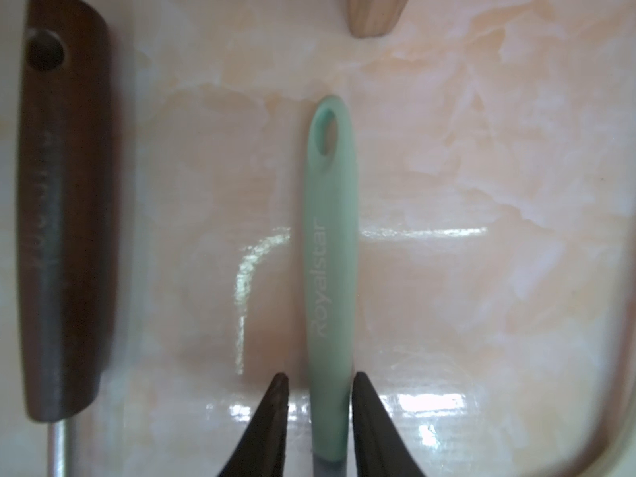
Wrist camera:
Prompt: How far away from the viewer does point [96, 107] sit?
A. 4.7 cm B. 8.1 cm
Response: B. 8.1 cm

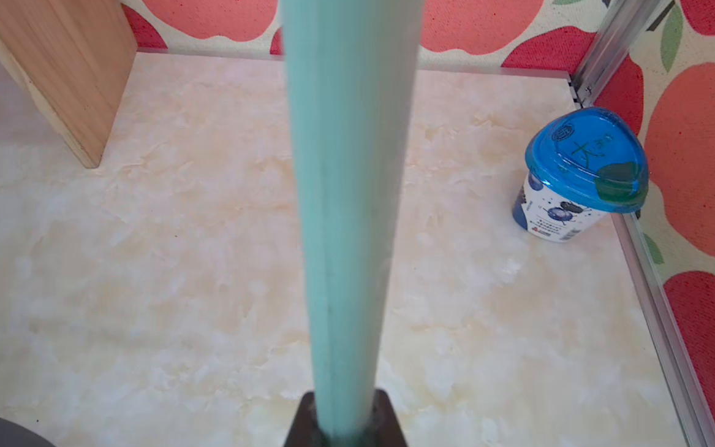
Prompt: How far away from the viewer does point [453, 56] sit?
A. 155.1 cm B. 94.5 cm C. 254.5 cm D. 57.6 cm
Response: D. 57.6 cm

